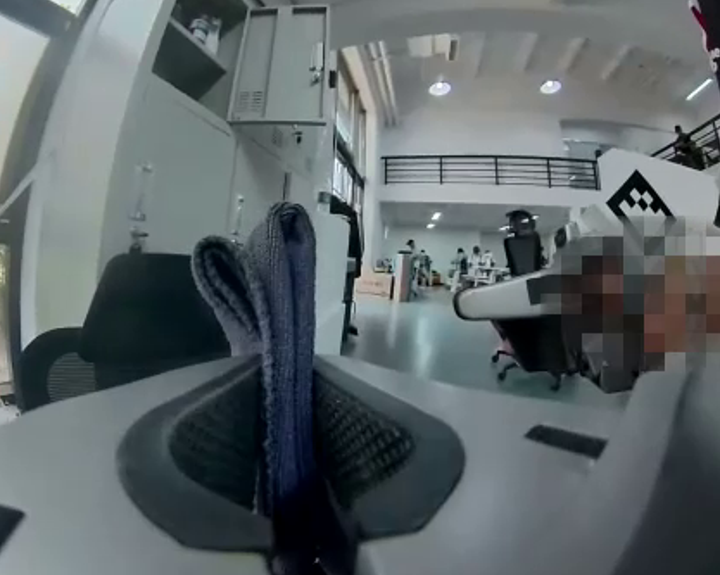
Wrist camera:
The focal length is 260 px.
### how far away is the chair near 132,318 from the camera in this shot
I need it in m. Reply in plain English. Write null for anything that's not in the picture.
The distance from the camera to the chair near 132,318 is 0.3 m.

